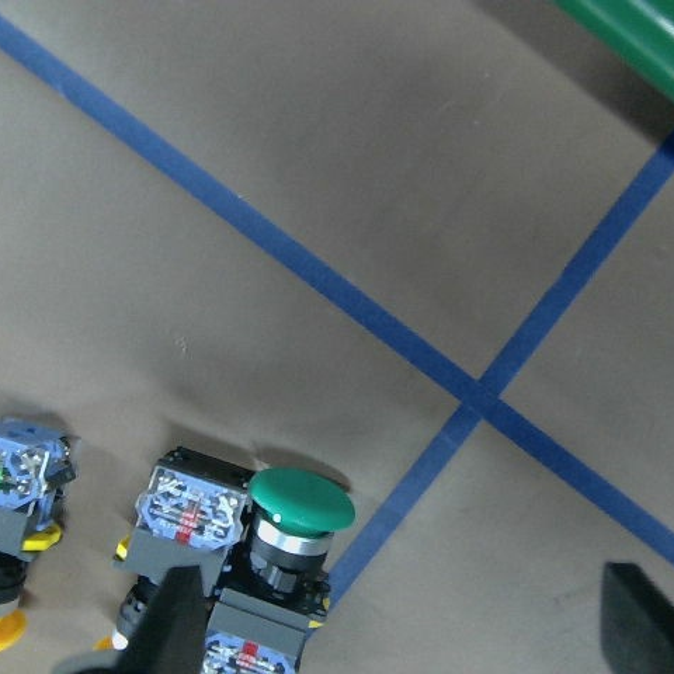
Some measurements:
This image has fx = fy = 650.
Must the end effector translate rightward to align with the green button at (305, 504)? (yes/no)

No

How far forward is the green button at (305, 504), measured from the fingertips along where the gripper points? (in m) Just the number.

0.052

